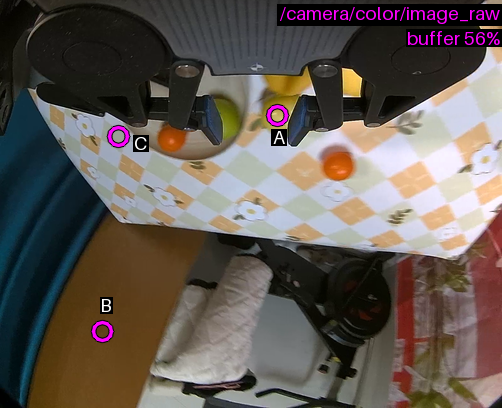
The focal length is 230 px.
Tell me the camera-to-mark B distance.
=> 42.5 cm
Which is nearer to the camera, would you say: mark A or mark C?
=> Mark A
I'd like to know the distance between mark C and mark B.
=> 48.3 cm
